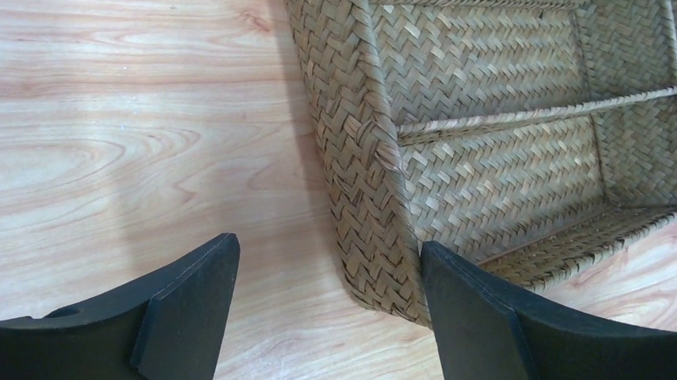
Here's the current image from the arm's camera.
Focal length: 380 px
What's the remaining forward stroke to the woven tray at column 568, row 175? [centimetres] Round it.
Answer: 12 cm
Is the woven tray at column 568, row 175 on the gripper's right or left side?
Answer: right
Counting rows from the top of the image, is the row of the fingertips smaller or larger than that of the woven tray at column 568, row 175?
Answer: larger
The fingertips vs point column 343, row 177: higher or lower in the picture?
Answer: lower
